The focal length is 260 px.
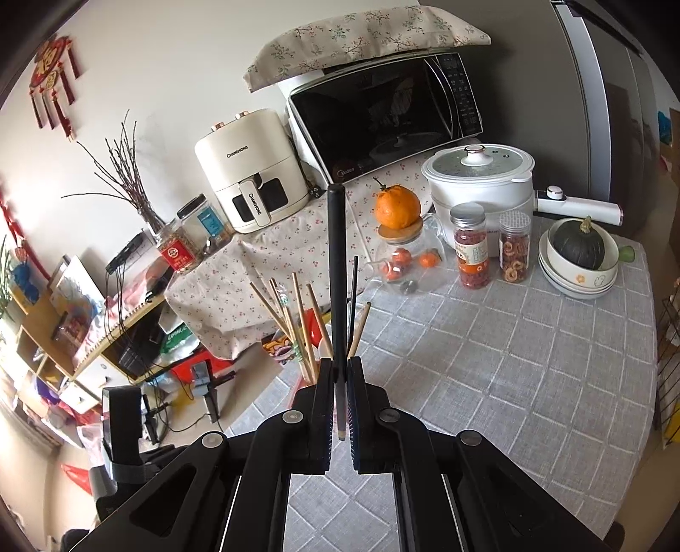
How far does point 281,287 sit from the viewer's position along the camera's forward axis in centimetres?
70.8

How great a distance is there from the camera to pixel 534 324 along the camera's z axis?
334 mm

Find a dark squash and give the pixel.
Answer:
[580,246]

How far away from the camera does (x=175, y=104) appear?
54.8 cm

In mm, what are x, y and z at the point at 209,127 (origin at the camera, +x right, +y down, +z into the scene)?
(-433, -560, 639)

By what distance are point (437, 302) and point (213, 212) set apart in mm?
585

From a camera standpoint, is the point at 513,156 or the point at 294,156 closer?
the point at 513,156

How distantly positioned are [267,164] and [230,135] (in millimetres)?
118

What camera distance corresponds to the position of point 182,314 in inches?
26.56

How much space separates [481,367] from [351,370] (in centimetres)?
30.6

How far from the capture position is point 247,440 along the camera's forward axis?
7.2cm

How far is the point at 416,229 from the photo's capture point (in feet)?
1.365

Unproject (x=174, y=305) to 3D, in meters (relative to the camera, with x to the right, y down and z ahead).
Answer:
(-0.493, 0.021, 0.660)

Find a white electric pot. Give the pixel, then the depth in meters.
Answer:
[480, 178], 0.352 meters

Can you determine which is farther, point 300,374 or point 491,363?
point 300,374

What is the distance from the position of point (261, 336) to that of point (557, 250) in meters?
0.778

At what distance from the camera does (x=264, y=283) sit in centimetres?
69.4

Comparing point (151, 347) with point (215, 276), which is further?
point (151, 347)

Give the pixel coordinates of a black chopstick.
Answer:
(337, 271)

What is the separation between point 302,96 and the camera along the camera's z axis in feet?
1.355
